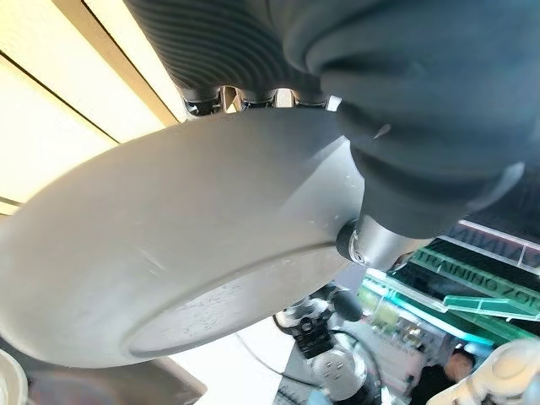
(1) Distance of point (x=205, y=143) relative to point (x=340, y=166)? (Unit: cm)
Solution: 4.6
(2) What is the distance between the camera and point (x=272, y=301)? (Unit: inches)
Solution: 8.8
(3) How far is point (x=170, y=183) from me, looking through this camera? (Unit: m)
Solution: 0.078
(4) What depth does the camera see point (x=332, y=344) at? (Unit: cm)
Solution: 31.3
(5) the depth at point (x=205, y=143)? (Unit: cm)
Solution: 7.7
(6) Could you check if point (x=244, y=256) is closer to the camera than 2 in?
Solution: No
